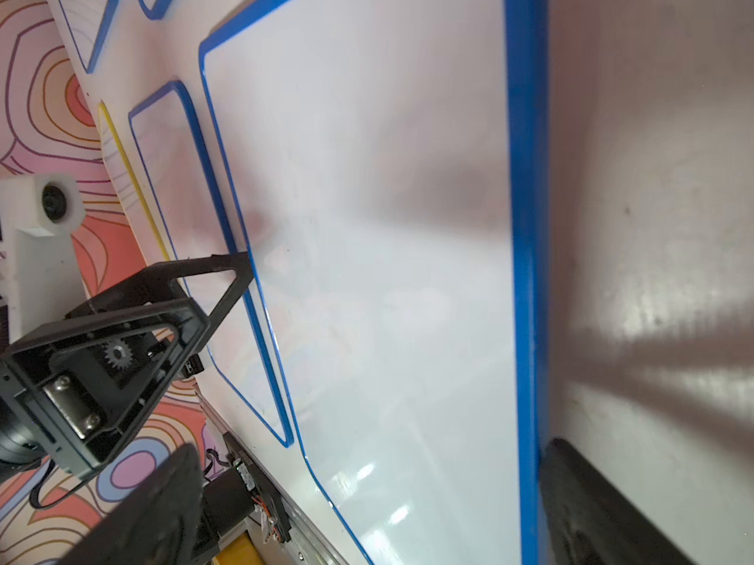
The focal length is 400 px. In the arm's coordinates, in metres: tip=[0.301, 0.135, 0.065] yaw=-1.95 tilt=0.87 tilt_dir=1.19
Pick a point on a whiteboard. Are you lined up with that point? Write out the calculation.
Whiteboard: at (375, 80)
Going straight down, the gripper lands at: (508, 358)
Gap right in the image: about -0.057 m
Gap up in the image: about 0.074 m
Image right, in the arm's axes = (cos(yaw), sin(yaw)) = (cos(-1.95), sin(-1.95)) = (-0.370, -0.929)
Image up, in the arm's axes = (-sin(yaw), cos(yaw)) = (0.929, -0.370)
Move = gap right * image right + gap up * image up = -0.057 * (-0.370, -0.929) + 0.074 * (0.929, -0.370) = (0.090, 0.026) m
New position = tip + move = (0.301, 0.135) + (0.090, 0.026) = (0.391, 0.161) m
Distance to move = sqrt(0.090^2 + 0.026^2) = 0.094 m
Lined up (within 0.02 m)? 0.094 >= 0.02, so no
